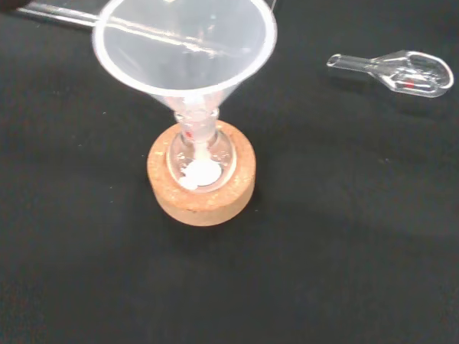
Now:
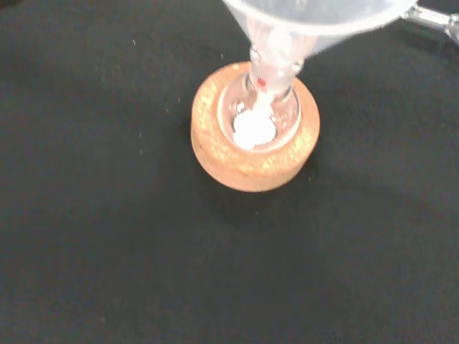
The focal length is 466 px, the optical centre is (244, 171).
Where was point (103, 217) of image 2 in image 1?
[80, 259]
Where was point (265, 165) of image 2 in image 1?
[209, 202]
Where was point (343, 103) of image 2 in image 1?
[283, 143]
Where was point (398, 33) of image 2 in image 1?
[328, 79]
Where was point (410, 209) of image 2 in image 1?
[344, 227]
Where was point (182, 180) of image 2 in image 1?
[146, 221]
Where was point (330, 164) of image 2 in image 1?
[273, 196]
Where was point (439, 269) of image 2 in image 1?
[372, 278]
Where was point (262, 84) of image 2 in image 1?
[190, 136]
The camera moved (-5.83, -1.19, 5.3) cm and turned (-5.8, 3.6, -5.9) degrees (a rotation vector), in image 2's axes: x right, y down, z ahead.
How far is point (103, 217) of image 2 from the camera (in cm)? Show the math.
Match in image 1: (80, 259)
Lens distortion: small
Without the rotation = (80, 259) rotated by (5.8, -3.6, 5.9) degrees = (43, 194)
Parallax in x = 43 - 103 = -60 px
Pixels from centre = 43 - 244 = -201 px
Depth = (focal length * move right - pixels from centre * move ahead) / parallax = (466 * (-5.83) - (-201) * 5.3) / (-60) = (-2716.78 - (-1065.3)) / (-60) = -1651.48 / (-60) = 27.5 cm
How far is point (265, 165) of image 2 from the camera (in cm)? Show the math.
Match in image 1: (209, 202)
Lens distortion: small
Without the rotation = (209, 202) rotated by (5.8, -3.6, 5.9) degrees = (179, 150)
Parallax in x = 179 - 265 = -86 px
Pixels from centre = 179 - 244 = -65 px
Depth = (focal length * move right - pixels from centre * move ahead) / parallax = (466 * (-5.83) - (-65) * 5.3) / (-86) = (-2716.78 - (-344.5)) / (-86) = -2372.28 / (-86) = 27.6 cm
